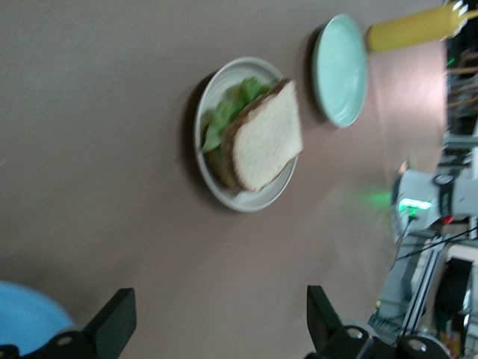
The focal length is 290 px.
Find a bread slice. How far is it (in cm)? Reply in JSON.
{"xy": [263, 140], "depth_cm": 35.1}
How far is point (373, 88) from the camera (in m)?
0.746
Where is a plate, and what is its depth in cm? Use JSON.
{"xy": [339, 56], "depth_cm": 58.8}
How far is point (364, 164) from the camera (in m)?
0.737
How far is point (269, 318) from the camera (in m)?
0.500
